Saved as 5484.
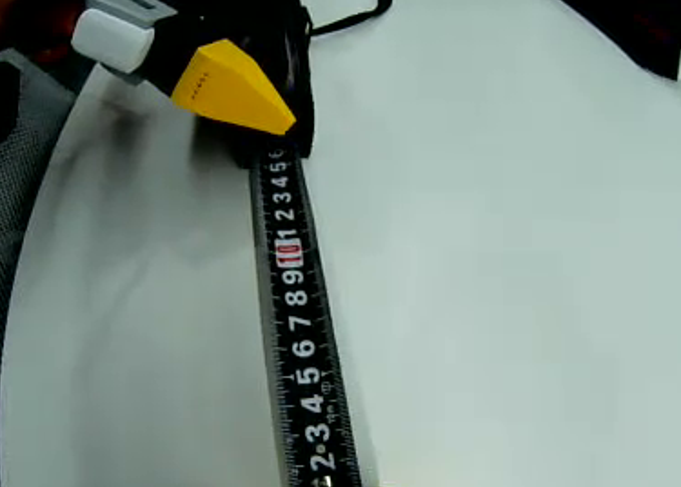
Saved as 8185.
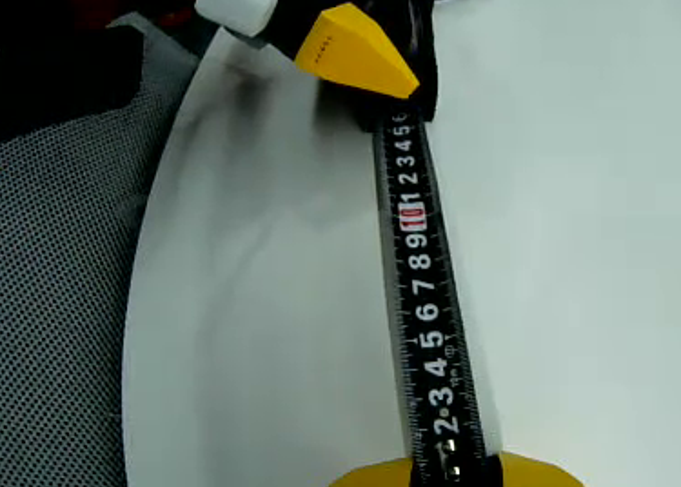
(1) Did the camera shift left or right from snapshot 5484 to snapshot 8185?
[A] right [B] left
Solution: B
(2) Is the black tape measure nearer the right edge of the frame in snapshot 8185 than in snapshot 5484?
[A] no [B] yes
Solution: B
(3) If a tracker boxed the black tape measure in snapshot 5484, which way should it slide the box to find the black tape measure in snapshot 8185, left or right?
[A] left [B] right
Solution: B
